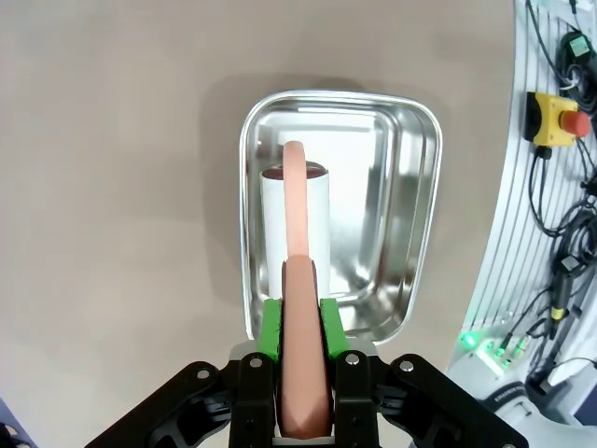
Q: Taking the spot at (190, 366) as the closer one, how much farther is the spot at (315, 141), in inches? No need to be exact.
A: 6 in
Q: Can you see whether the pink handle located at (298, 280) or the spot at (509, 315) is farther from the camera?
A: the spot at (509, 315)
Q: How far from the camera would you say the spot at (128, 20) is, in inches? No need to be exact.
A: 7 in
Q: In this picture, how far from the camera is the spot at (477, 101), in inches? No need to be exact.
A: 10 in
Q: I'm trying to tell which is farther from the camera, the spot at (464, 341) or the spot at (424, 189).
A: the spot at (464, 341)
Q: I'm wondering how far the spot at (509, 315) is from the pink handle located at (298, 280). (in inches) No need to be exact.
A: 25 in
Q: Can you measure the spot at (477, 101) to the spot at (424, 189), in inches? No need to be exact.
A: 4 in
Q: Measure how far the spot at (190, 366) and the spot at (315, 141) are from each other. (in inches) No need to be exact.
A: 7 in
